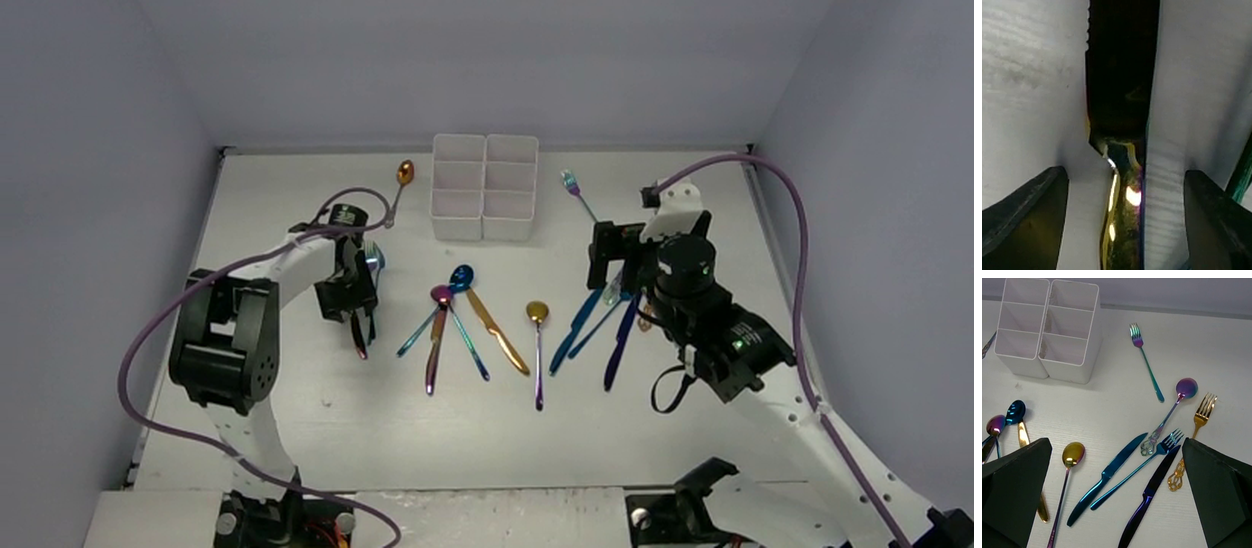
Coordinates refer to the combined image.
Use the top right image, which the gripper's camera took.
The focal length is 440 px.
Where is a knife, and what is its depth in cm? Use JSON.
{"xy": [1127, 20], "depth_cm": 11.6}
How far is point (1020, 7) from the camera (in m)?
0.12
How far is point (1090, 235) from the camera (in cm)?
16.6
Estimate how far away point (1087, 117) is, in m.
0.14
